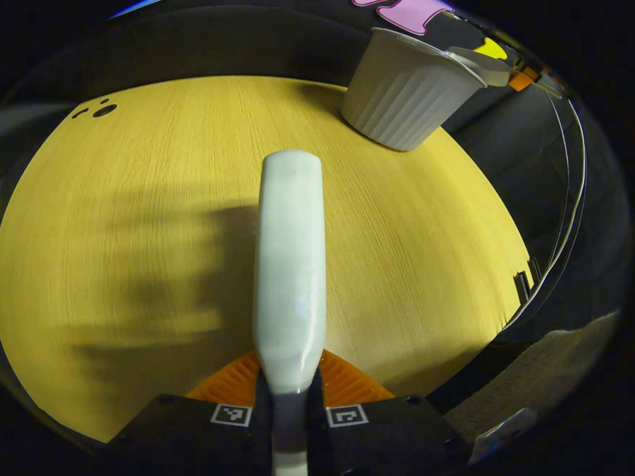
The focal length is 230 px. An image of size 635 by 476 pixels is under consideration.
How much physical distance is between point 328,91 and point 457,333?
1.494ft

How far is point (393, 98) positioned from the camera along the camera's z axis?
0.210m

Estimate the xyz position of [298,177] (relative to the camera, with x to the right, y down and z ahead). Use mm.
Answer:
(-9, -36, 113)

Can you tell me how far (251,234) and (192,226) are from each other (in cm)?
4.8

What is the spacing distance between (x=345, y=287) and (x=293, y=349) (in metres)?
0.106

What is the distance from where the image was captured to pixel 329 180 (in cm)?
22.2

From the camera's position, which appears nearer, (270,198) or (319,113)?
(270,198)

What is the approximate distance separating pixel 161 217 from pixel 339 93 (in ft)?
1.212

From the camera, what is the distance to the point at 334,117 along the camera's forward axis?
281 millimetres

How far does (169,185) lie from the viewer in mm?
159

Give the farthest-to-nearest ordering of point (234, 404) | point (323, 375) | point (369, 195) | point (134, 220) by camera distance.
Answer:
point (369, 195)
point (134, 220)
point (323, 375)
point (234, 404)

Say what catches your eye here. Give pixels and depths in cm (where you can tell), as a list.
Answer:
- garbage bin [404,101]
- yellow wood-grain table [117,236]: 12.6 cm
- small broom [289,271]: 9.2 cm

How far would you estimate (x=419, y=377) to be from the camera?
17.3 centimetres

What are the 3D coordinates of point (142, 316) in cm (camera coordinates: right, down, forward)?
(-12.2, 6.3, 11.5)

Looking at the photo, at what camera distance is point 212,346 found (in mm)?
127

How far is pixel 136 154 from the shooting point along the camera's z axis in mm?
156

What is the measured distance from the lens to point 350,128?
0.282 m

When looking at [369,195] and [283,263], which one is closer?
[283,263]
